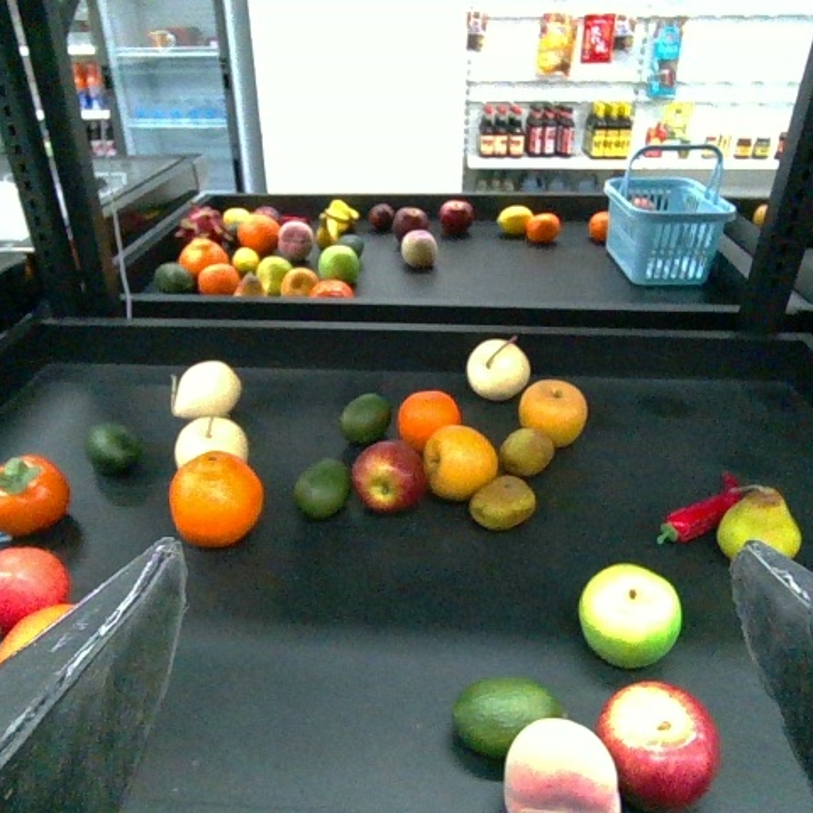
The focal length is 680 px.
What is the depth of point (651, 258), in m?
1.373
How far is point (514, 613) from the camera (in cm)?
63.5
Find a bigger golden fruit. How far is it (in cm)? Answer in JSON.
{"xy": [458, 461], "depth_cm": 74.7}
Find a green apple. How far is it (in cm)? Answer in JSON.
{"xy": [630, 615], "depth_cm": 56.1}
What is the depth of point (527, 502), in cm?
73.0
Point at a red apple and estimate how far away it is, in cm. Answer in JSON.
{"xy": [658, 742], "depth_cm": 45.7}
